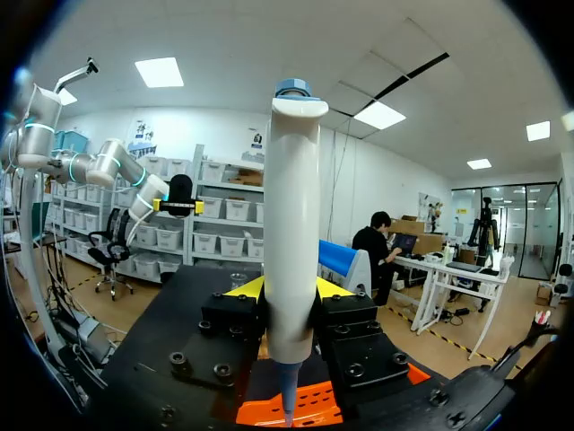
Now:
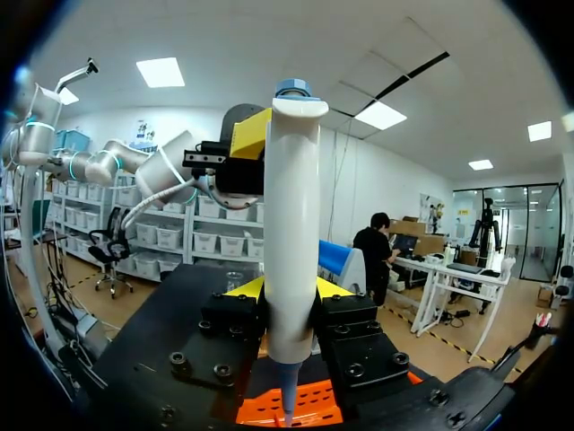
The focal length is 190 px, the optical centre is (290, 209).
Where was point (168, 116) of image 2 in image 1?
[166, 116]
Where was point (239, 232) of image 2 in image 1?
[239, 232]
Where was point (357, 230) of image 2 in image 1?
[357, 229]
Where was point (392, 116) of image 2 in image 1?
[391, 116]
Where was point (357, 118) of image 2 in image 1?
[356, 117]
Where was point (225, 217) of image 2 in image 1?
[225, 218]
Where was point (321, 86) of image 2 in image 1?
[321, 86]
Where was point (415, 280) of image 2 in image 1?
[415, 279]
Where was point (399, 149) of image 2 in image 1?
[398, 148]
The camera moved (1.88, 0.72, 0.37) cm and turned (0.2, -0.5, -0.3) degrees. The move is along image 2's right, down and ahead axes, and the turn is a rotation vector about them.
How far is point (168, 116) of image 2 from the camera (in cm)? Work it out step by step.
Match in image 1: (166, 116)
Lens distortion: too large to triangulate
Depth by eye ≈ 227.4 cm
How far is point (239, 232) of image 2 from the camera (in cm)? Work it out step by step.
Match in image 1: (239, 232)
Lens distortion: small
With the camera's turn undone = (239, 232) rotated by (-0.2, 0.5, 0.3) degrees = (241, 232)
Shift in x = 241 - 239 = 2 px, too small to triangulate
Depth by eye ≈ 247.0 cm
